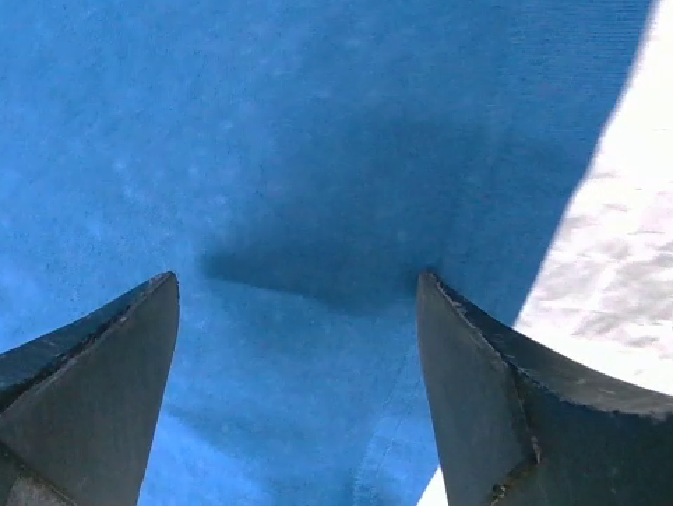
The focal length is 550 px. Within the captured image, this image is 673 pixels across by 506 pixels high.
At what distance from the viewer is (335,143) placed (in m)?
0.132

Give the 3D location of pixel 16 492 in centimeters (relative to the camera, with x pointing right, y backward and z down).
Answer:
(-4.1, -7.0, 3.1)

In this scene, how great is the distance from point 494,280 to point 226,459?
0.131 metres

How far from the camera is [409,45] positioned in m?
0.116

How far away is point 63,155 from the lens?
0.150 meters

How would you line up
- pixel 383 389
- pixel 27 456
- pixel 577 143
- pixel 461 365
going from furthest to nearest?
pixel 383 389 > pixel 577 143 > pixel 461 365 > pixel 27 456

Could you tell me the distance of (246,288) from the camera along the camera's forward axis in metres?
0.164

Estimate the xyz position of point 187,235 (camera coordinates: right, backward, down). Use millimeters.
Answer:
(-43, -157, -5)

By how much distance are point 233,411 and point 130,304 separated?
94mm

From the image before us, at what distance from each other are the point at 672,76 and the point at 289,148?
0.084 metres

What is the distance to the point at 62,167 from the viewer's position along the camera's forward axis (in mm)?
152

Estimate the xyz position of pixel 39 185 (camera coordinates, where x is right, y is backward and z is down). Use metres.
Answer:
(-0.088, -0.158, -0.020)

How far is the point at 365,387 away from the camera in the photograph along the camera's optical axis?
7.04 inches

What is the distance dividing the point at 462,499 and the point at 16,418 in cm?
7.7

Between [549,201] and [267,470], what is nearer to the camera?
[549,201]

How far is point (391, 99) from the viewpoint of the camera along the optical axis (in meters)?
0.123

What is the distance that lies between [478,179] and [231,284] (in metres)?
0.078

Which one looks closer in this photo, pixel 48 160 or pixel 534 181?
pixel 534 181

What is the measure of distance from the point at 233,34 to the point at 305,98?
0.071ft

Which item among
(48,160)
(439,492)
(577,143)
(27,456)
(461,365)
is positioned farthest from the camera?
(439,492)

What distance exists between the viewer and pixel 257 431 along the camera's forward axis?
0.203 meters

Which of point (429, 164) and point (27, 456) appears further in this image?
point (429, 164)

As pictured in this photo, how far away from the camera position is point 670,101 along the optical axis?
0.116 m
